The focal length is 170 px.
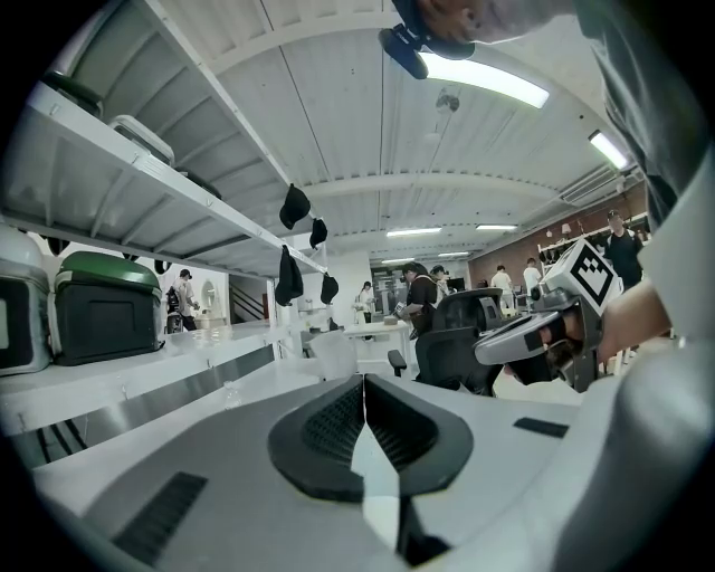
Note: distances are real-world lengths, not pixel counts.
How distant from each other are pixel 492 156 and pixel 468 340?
9.128 feet

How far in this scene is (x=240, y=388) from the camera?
2.746 ft

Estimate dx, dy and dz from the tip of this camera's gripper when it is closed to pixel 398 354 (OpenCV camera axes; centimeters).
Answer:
(24.1, 38.9, 93.5)

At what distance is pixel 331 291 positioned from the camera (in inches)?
60.30

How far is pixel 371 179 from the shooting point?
2234 millimetres

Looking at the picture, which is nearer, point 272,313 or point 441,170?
point 272,313

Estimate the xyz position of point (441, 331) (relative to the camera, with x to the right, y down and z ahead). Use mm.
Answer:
(291, 157, 557)

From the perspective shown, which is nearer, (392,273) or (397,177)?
(397,177)

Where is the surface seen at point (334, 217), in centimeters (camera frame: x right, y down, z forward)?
(-54.3, -148.7, 339.0)

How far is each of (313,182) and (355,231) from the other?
2.094m

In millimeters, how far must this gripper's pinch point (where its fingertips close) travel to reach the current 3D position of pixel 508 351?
155

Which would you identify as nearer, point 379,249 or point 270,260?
point 270,260

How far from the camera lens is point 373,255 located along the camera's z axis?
187.35 inches

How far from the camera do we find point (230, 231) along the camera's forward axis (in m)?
0.565

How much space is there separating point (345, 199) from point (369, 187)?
0.643 metres

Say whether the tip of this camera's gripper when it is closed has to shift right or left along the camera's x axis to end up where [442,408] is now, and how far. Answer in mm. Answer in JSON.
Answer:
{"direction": "right", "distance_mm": 27}

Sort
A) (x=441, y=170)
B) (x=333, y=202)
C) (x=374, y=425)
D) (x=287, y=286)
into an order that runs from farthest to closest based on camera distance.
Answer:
(x=333, y=202) > (x=441, y=170) > (x=287, y=286) > (x=374, y=425)

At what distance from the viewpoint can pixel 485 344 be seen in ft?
0.529

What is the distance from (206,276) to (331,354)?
353.0cm

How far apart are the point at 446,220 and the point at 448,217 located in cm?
18.1

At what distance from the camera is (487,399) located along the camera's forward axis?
5.7 centimetres

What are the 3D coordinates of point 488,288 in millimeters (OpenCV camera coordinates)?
(489, 6, 551)

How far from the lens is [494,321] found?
19.61 inches

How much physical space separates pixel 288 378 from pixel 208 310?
2.934 metres

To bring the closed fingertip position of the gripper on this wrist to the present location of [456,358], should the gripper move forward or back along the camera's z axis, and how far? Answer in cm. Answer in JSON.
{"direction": "forward", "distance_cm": 48.4}

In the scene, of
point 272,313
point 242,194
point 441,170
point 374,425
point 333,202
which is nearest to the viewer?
point 374,425

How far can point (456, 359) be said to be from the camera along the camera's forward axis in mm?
596
